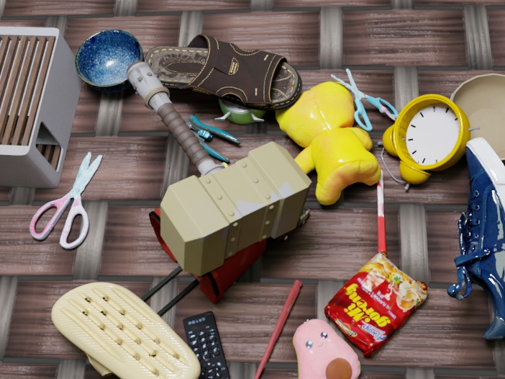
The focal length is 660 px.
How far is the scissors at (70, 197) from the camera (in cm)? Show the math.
Edges: (89, 151), (60, 245)
Physical span across the line of sight ≈ 15.8 cm
Span in pixels = √((89 - 60)² + (245 - 151)²) = 98 px
Depth = focal length × physical span / span in pixels = 660 × 15.8 / 98 = 106.4 cm
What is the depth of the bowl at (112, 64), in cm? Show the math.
Edges: (75, 59), (142, 59)
Physical span across the line of sight ≈ 11.4 cm
Span in pixels = 142 - 75 = 67 px
Depth = focal length × physical span / span in pixels = 660 × 11.4 / 67 = 112.3 cm
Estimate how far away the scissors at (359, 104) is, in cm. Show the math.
Edges: (334, 75), (365, 130)
Physical span across the line of sight ≈ 10.0 cm
Span in pixels = √((365 - 334)² + (130 - 75)²) = 63 px
Depth = focal length × physical span / span in pixels = 660 × 10.0 / 63 = 104.8 cm
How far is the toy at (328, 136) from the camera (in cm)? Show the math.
Edges: (325, 81), (373, 185)
Physical span across the line of sight ≈ 17.8 cm
Span in pixels = √((373 - 325)² + (185 - 81)²) = 115 px
Depth = focal length × physical span / span in pixels = 660 × 17.8 / 115 = 102.2 cm
